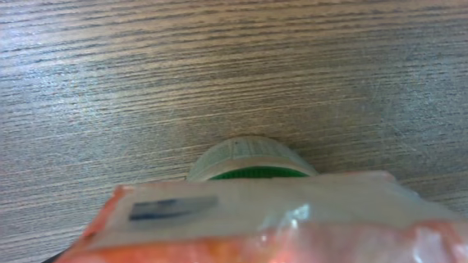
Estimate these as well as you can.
How far forward until the jaws are level with the green-lidded jar (cm)? Answer in JSON. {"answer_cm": 2.9}
lateral delta fingertips to the green-lidded jar
I need it in cm. Answer in JSON. Count right as positive. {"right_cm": -0.6}
